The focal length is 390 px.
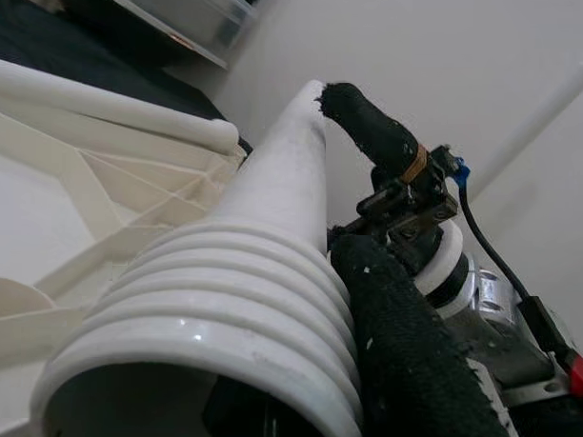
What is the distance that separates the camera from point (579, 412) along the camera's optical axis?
0.231 m

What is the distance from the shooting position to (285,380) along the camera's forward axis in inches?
2.17

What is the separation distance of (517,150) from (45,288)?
62.5 centimetres

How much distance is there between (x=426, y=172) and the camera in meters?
0.191

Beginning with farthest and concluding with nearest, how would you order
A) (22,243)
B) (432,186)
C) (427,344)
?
(22,243) > (432,186) > (427,344)

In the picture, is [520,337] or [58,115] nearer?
[520,337]

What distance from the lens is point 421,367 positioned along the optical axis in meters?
0.061

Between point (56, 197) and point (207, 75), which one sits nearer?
point (56, 197)

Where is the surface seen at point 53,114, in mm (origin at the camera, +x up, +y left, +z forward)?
(95, 218, 359)

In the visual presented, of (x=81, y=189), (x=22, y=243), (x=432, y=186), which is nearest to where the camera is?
(x=432, y=186)

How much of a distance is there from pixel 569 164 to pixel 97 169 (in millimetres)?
608

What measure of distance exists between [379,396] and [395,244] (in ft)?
0.524

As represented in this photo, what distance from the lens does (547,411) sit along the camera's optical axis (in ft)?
0.793

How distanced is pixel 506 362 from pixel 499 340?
2.2 cm

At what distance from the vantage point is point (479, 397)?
0.060m

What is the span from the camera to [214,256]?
71mm

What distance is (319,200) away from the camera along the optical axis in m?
0.119

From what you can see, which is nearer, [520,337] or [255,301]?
[255,301]

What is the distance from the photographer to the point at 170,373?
0.089m

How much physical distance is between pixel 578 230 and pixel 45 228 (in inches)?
25.07

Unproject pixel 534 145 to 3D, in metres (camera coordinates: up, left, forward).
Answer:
(0.111, -0.367, 0.575)

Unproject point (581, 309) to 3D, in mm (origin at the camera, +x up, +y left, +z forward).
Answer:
(-127, -404, 529)

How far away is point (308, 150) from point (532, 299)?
18.8 cm
